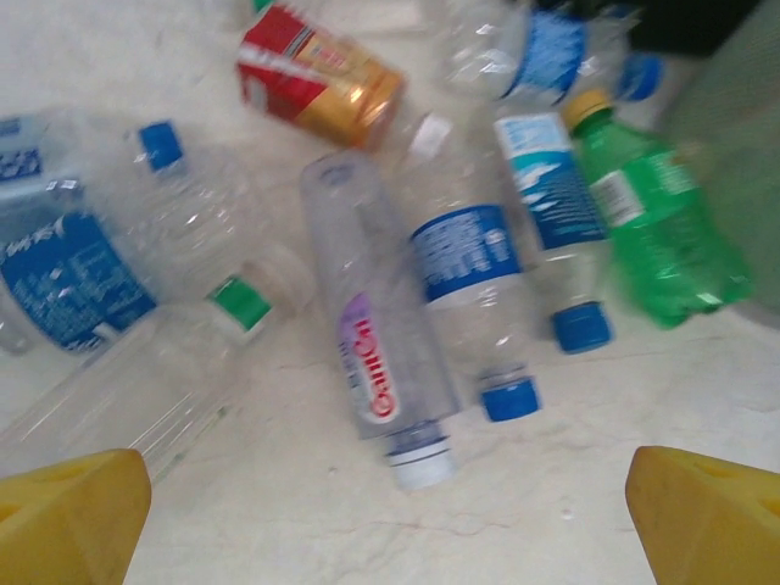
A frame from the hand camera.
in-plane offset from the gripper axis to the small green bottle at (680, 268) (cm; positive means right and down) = (+17.4, +3.6)
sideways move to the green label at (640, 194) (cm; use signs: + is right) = +15.1
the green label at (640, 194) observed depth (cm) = 28.0
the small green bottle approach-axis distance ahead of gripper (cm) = 18.8
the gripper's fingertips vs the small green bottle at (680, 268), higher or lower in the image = lower
